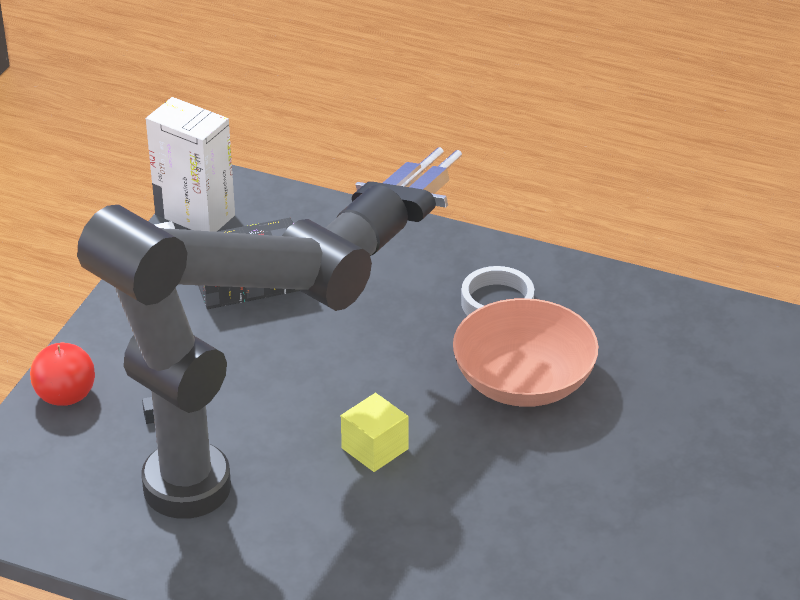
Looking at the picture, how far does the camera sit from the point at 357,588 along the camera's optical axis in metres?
2.384

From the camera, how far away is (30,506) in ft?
8.147

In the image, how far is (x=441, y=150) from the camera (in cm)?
263.4

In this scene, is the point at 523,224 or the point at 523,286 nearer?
the point at 523,286

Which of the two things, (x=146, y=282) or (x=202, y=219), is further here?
(x=202, y=219)

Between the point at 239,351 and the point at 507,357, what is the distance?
0.338m

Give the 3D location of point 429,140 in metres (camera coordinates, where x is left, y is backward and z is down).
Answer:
(-0.058, -4.208, -0.315)

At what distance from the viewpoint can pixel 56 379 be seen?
2.566 metres

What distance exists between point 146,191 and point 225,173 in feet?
4.168

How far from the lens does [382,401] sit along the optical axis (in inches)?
99.80

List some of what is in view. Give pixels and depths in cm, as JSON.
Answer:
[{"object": "block", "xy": [374, 432], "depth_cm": 249.4}, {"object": "box", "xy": [191, 166], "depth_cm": 280.3}]

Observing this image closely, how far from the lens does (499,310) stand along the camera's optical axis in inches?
105.41

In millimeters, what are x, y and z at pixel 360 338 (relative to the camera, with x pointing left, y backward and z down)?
(50, -2708, 49)

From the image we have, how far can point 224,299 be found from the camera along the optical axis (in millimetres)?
2749

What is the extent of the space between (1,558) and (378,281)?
649 millimetres

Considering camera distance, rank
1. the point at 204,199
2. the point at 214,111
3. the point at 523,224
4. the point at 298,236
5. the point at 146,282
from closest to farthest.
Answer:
the point at 146,282 → the point at 298,236 → the point at 204,199 → the point at 523,224 → the point at 214,111

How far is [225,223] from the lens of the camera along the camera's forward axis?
9.472 ft

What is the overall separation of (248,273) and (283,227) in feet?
1.445
